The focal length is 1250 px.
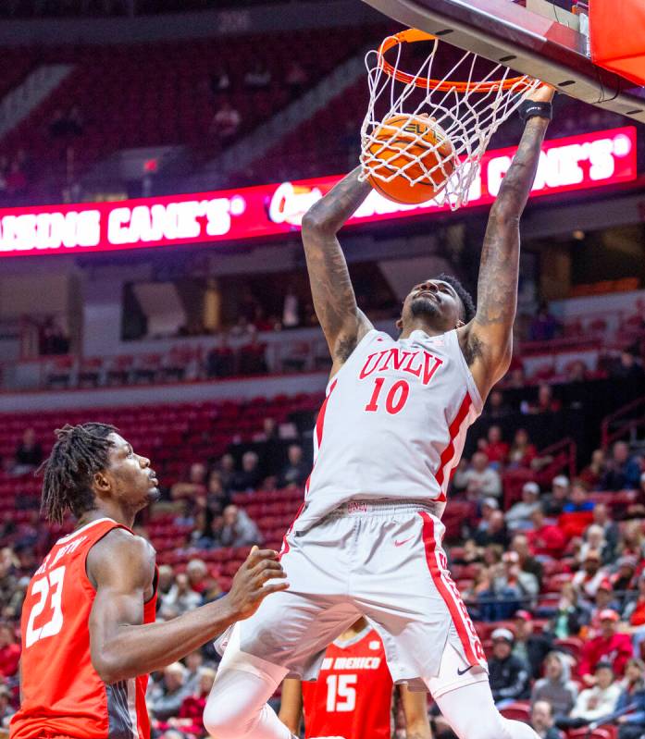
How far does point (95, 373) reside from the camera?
21908 mm

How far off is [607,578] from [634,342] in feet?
21.7

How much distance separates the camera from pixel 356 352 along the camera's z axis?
4.42 metres

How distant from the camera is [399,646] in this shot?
12.7 feet

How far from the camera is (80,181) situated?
69.0 ft

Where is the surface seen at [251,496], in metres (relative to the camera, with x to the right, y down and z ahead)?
(-0.92, 1.63, 16.11)

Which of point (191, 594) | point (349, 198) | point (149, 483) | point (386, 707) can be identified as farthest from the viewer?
point (191, 594)

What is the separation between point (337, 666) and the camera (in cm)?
574

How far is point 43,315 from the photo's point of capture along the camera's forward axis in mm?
24487

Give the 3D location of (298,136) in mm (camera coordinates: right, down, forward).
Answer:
(-425, -4121, 22142)

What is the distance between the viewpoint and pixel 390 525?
4.00m

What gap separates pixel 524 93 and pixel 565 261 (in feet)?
54.6

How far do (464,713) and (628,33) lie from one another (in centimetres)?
228

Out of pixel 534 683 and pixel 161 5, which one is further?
pixel 161 5

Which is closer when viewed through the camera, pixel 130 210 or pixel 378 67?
pixel 378 67

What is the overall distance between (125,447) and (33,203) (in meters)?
16.5

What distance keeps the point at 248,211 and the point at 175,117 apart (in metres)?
6.05

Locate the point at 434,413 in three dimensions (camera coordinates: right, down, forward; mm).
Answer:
(371, 147, 4148)

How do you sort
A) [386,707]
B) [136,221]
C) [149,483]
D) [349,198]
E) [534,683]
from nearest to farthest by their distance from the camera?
[149,483], [349,198], [386,707], [534,683], [136,221]

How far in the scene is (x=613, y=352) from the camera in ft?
57.9

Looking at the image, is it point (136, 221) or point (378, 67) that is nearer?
point (378, 67)

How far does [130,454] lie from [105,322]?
64.1 ft

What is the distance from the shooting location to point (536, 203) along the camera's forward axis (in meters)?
17.5
